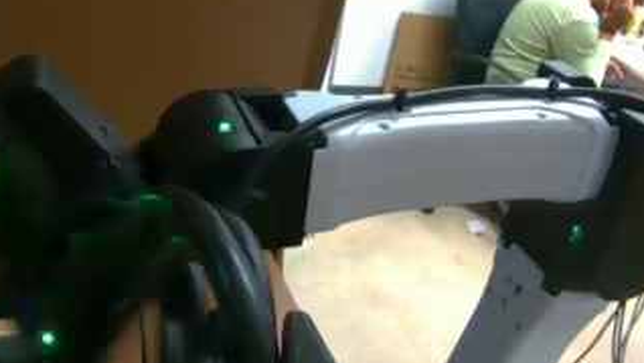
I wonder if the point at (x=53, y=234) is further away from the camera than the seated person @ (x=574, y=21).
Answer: No.
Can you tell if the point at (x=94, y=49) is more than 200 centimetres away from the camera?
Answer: No.
